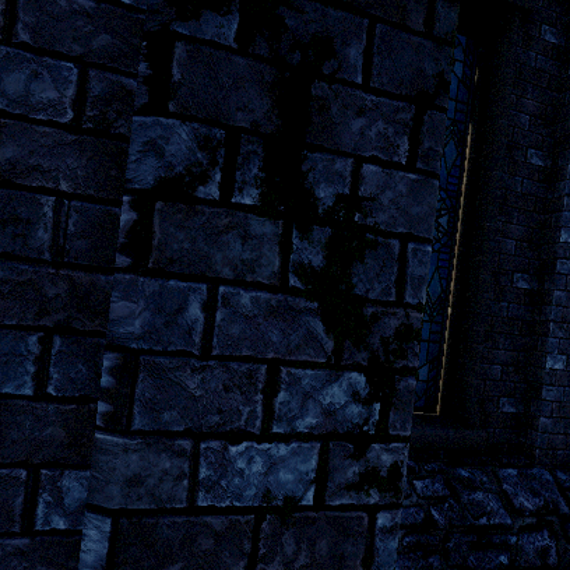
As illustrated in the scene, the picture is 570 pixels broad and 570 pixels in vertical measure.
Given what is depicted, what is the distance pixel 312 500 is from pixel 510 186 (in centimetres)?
520

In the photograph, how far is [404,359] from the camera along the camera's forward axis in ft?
4.00

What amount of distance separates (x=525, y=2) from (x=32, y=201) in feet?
19.8

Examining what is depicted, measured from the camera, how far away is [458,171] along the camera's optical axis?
5.44 m

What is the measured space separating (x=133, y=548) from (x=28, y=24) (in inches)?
54.2

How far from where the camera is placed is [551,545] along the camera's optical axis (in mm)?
4448

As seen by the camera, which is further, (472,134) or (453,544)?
(472,134)

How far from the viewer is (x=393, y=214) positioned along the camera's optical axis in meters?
1.22

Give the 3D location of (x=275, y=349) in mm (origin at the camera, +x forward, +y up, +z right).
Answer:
(1125, -167, -20)

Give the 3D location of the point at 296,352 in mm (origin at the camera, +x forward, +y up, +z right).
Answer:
(1139, -177, 33)

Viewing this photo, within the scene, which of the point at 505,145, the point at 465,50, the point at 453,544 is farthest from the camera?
the point at 465,50

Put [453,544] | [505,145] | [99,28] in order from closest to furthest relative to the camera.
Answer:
[99,28], [453,544], [505,145]

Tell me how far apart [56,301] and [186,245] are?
1.52 ft

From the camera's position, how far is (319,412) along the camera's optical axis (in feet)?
3.77

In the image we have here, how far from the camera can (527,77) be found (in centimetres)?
538

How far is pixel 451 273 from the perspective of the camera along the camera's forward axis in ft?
17.7

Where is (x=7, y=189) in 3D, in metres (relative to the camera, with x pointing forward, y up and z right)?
(1.25, 0.25, -0.74)

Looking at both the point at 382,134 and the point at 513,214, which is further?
the point at 513,214

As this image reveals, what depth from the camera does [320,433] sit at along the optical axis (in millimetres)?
1150

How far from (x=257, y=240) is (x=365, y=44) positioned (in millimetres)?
604

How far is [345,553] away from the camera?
116cm

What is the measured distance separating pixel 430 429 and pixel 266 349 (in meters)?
4.26
